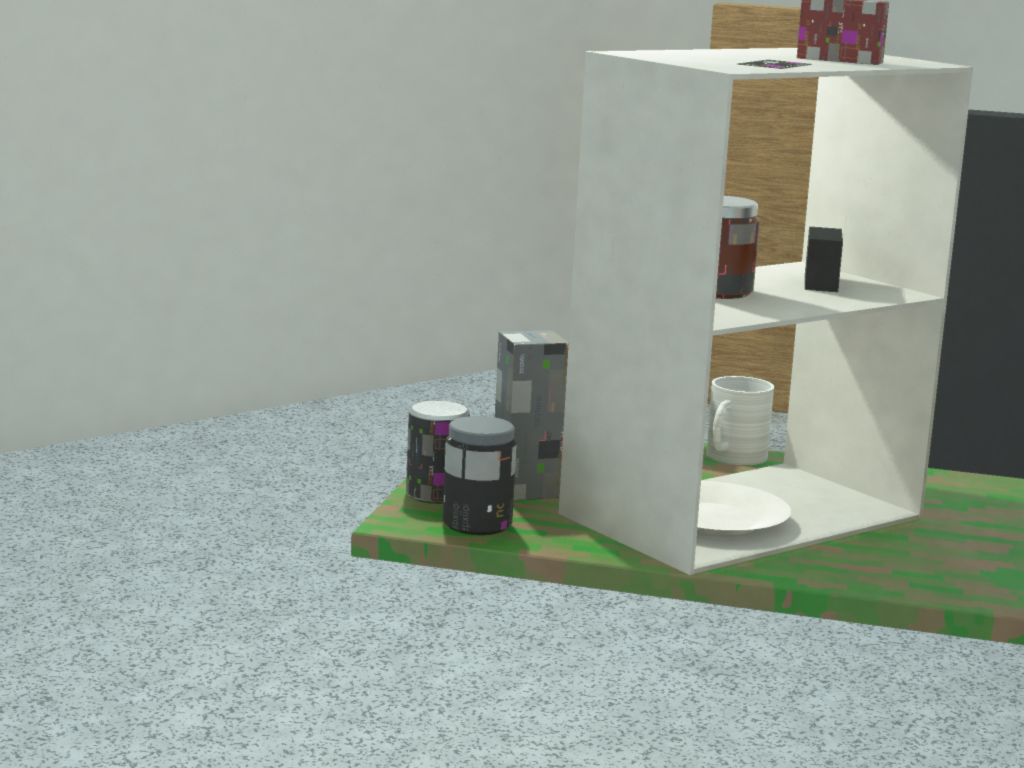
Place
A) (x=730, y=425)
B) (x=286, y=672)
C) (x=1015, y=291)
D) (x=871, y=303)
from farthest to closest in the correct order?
(x=1015, y=291) → (x=286, y=672) → (x=730, y=425) → (x=871, y=303)

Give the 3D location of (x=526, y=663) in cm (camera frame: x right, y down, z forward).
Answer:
(2.6, 50.9, 337.8)

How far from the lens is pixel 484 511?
6.946ft

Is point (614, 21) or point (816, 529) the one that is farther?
point (614, 21)

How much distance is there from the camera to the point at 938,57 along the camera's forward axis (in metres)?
6.432

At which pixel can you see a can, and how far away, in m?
(429, 448), 2.209 m

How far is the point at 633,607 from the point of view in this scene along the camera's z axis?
366.7cm

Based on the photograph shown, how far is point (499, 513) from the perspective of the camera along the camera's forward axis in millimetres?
2126

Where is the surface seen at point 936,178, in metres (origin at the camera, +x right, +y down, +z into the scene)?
(0.498, -0.241, 2.179)

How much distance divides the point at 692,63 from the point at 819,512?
1.935 feet

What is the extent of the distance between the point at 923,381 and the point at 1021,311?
210.7 centimetres

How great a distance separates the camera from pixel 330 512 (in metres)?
4.122

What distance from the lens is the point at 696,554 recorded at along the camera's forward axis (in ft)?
6.851

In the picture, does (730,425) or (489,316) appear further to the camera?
(489,316)

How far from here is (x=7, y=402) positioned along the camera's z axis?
4.393 meters

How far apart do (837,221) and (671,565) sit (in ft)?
1.729

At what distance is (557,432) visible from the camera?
224.9 cm

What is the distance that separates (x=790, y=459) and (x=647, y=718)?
89.8cm
